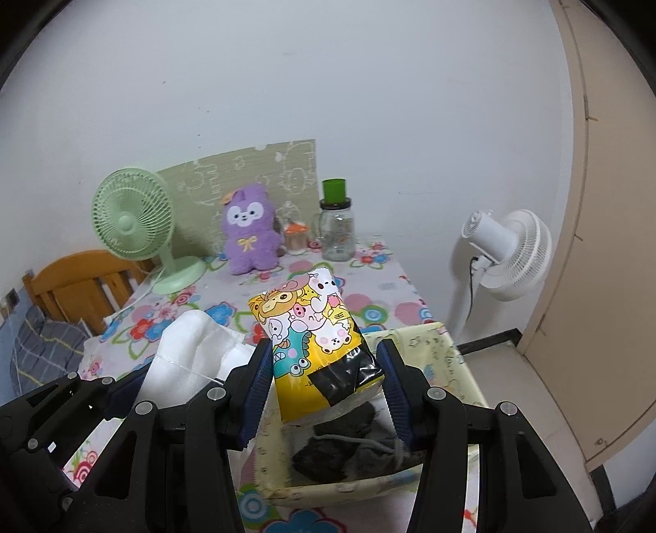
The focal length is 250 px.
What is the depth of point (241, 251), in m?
0.561
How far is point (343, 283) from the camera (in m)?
0.517
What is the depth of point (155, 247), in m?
0.466
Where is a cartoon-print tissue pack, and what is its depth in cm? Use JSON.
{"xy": [326, 371], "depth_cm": 10.7}
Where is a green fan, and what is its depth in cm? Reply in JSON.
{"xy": [130, 208], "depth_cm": 38.2}
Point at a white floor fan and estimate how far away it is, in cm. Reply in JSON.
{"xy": [513, 247], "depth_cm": 55.9}
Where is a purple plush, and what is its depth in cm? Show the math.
Position in the image: (253, 243)
Edge pixels: (225, 236), (273, 223)
Size in the image = sqrt((273 - 225)^2 + (236 - 223)^2) = 50 px
Physical size: about 11.9 cm
Distance from the camera = focal length * physical size / size in the image = 250 * 11.9 / 50 = 59.5 cm
